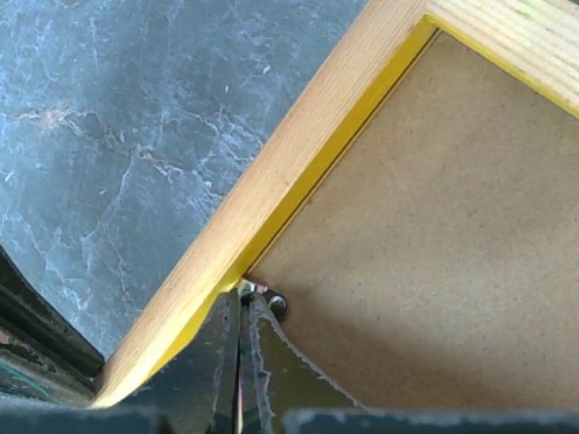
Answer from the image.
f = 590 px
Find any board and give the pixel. [559, 318]
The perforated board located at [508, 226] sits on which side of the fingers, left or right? not in this picture
